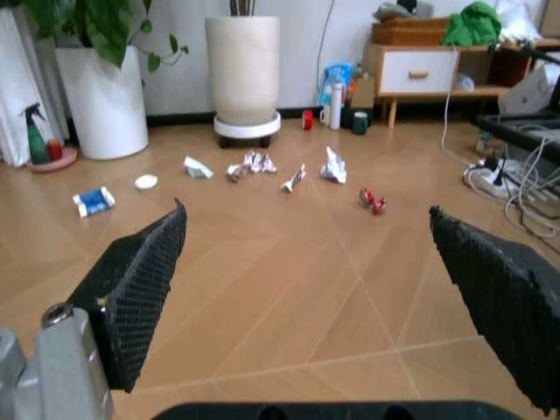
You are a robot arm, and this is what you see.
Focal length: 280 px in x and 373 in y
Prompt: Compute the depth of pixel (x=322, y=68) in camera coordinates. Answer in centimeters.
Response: 198.2

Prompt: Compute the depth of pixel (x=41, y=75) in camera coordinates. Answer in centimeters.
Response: 145.1

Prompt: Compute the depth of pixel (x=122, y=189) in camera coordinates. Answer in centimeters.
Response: 123.8

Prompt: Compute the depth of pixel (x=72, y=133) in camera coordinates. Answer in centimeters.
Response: 176.6

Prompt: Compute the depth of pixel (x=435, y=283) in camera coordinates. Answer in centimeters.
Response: 78.2

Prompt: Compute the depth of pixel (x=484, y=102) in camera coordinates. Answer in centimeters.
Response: 205.9

